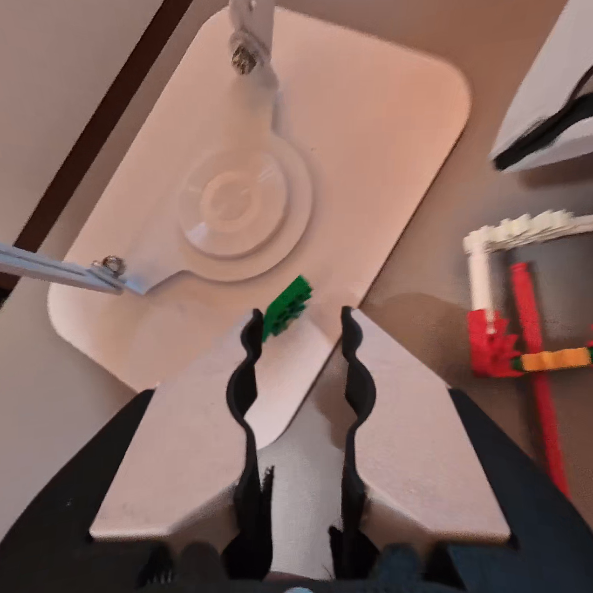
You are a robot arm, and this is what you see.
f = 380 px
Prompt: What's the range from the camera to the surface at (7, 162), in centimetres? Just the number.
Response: 27.2

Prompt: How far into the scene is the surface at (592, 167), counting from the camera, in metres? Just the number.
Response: 0.178

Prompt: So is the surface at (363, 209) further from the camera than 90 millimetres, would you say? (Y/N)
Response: Y

